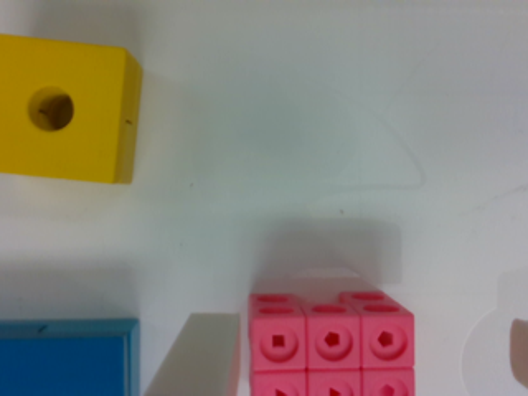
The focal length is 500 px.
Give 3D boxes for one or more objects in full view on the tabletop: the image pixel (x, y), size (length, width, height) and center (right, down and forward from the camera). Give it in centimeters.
- pink linking cube block: [276, 330]; [1.9, 1.9, 4.0]; [0.4, 4.9, 19.2] cm
- pink linking cube block: [386, 327]; [2.0, 1.9, 3.9]; [4.1, 4.8, 19.4] cm
- pink linking cube block: [334, 339]; [1.9, 1.8, 4.0]; [2.3, 4.8, 19.3] cm

